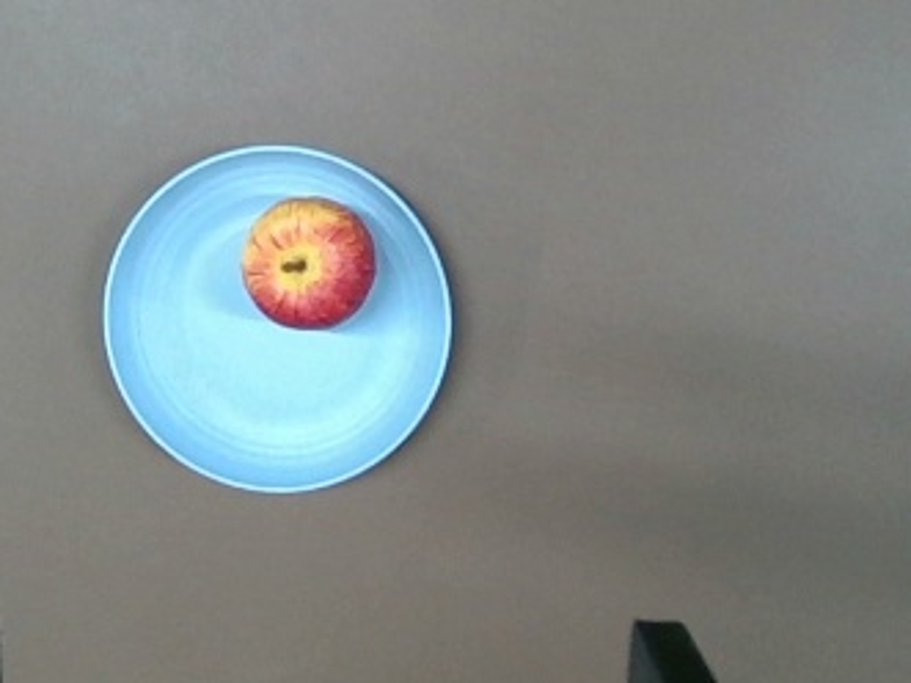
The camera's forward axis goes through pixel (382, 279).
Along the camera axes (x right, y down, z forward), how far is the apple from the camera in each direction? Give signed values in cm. (-3.9, -1.7, 56.6)
